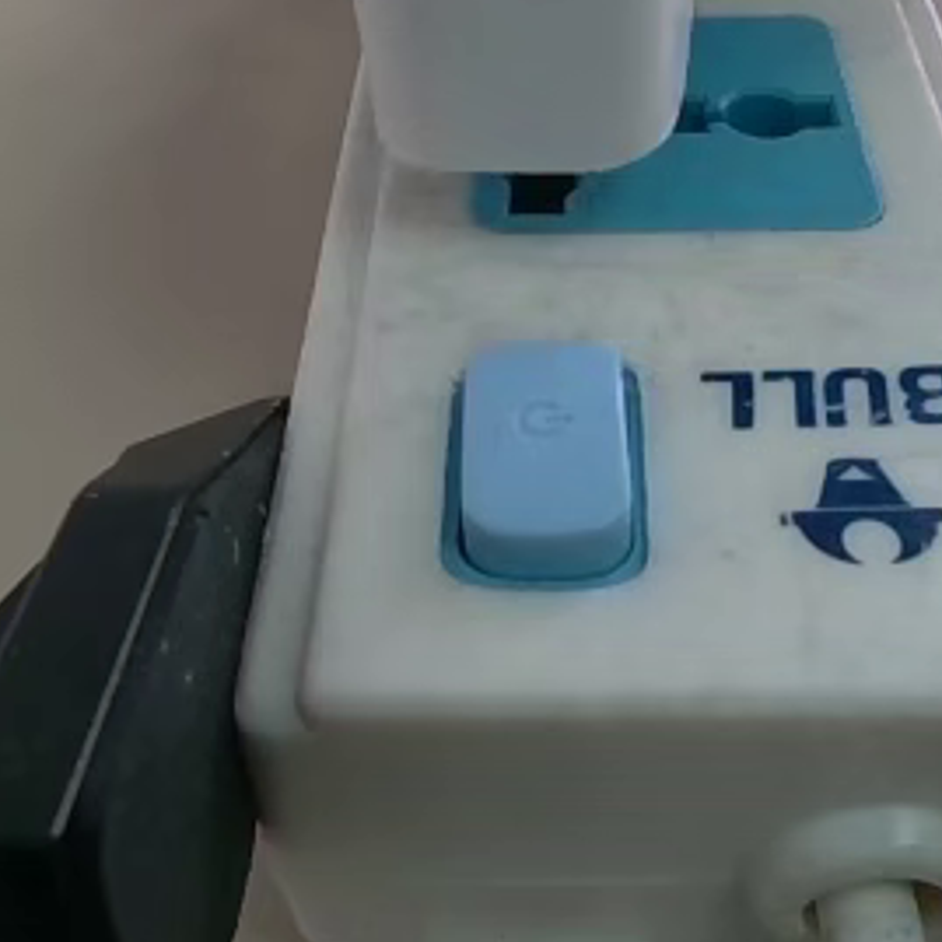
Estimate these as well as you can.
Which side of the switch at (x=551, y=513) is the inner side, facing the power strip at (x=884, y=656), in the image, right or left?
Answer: right
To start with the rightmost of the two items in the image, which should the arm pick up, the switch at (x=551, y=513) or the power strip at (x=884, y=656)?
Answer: the power strip
